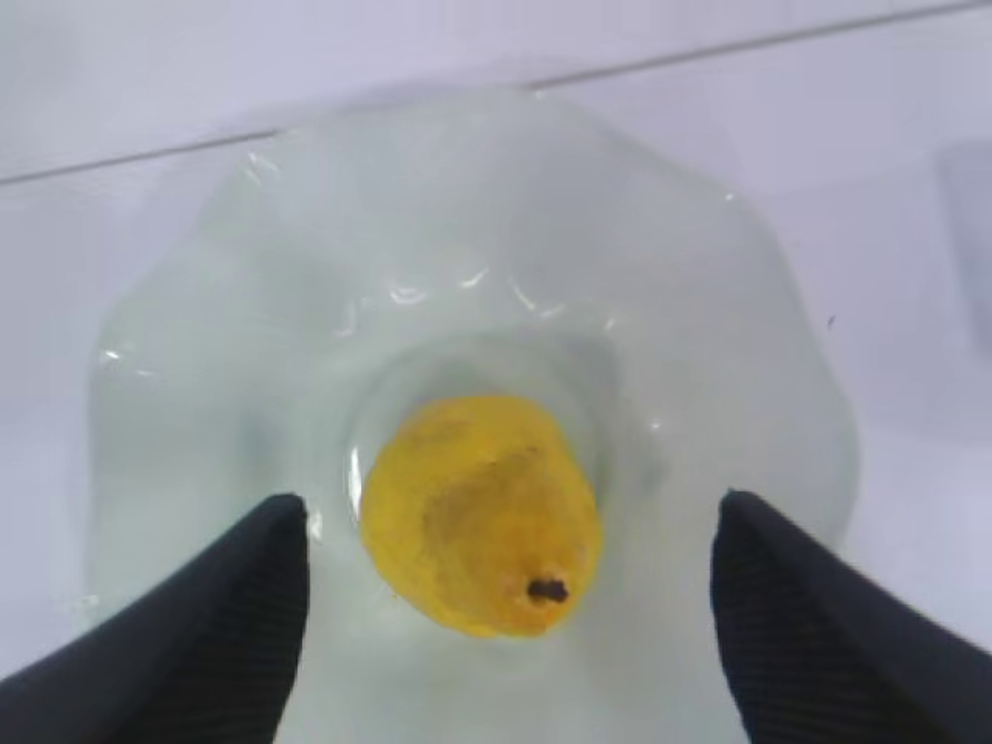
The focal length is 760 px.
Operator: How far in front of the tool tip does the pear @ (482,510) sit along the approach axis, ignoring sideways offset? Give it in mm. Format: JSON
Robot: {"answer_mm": 70}
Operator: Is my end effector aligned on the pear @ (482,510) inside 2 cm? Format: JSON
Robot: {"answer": false}
